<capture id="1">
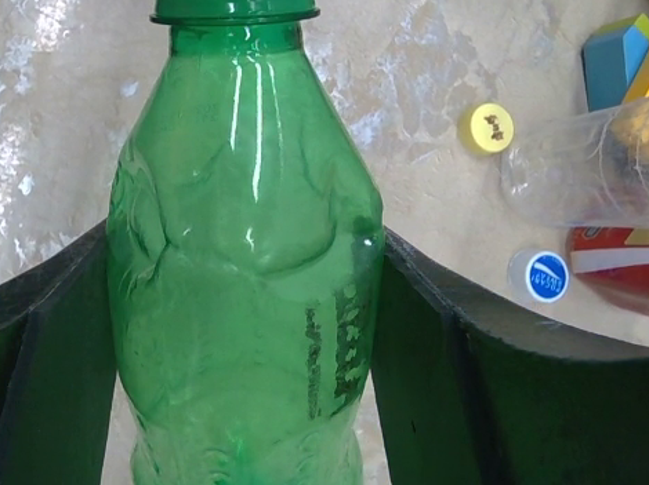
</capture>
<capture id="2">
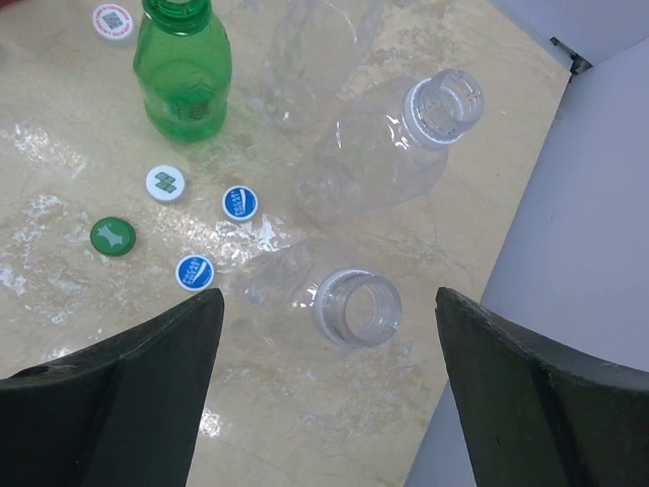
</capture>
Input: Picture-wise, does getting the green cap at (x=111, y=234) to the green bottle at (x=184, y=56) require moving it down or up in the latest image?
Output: Up.
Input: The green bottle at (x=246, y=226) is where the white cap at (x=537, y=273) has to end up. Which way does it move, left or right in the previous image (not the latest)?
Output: Left.
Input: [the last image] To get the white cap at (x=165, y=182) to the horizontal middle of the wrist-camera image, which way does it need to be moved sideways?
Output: Right.
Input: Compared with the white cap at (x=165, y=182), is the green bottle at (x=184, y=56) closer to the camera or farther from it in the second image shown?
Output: Closer.
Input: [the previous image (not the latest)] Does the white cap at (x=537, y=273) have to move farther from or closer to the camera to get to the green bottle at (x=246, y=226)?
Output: Closer.
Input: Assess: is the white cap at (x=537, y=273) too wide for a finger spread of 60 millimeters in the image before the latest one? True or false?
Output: False.
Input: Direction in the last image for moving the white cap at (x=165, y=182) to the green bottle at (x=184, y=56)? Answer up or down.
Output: Up.
